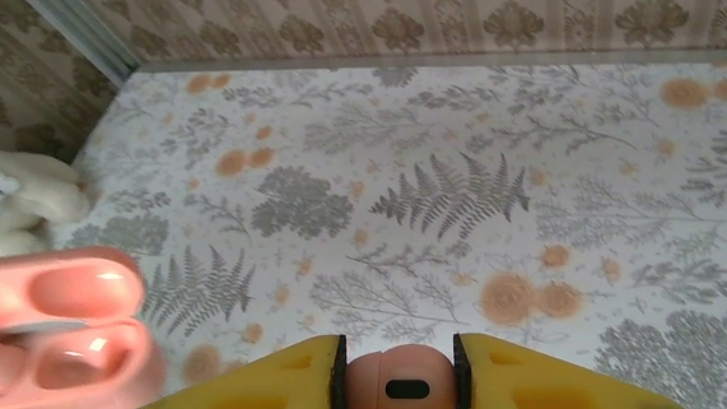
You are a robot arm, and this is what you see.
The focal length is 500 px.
Depth to the pink earbud seen at (400, 389), please. Roughly 0.083 metres.
